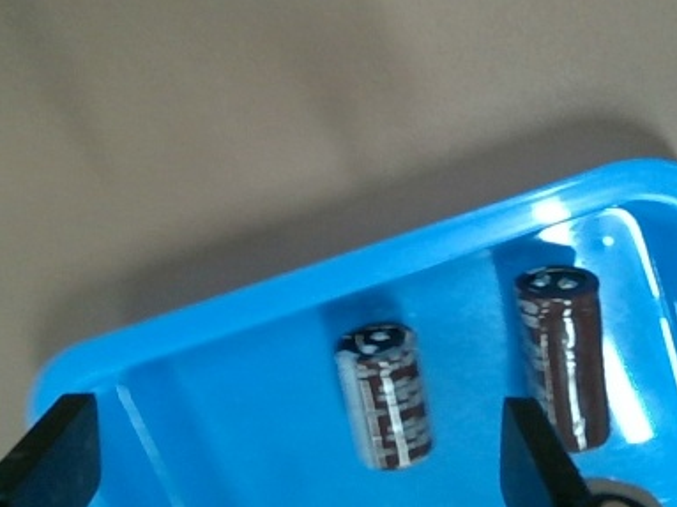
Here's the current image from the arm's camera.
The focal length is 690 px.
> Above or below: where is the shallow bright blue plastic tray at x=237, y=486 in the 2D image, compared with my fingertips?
below
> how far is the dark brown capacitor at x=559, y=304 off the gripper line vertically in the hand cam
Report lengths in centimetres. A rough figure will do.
up by 1 centimeter
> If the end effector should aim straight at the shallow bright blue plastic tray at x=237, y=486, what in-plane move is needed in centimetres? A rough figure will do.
left by 3 centimeters / down by 8 centimeters
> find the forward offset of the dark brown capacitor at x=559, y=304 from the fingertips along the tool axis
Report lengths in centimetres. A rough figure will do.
around 7 centimeters
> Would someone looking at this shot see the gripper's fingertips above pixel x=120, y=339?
no
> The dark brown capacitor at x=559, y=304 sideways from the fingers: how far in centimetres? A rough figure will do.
right by 8 centimeters
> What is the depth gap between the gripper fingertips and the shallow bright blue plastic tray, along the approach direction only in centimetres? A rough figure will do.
around 12 centimeters
